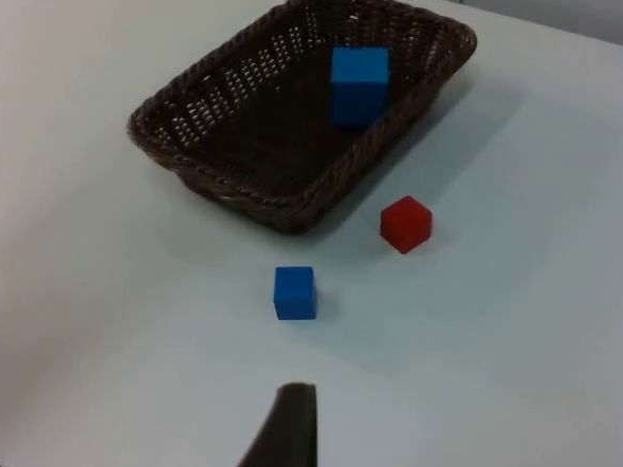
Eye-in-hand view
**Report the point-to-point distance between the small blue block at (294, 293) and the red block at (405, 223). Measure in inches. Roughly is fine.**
4

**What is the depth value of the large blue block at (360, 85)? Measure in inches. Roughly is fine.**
22

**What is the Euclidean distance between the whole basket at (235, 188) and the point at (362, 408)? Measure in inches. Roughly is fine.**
7

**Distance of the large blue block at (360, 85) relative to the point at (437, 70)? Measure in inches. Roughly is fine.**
3

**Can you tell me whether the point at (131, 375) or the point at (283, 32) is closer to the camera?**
point at (131, 375)

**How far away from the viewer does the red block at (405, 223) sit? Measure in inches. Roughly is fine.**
20

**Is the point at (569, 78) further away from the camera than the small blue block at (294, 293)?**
yes

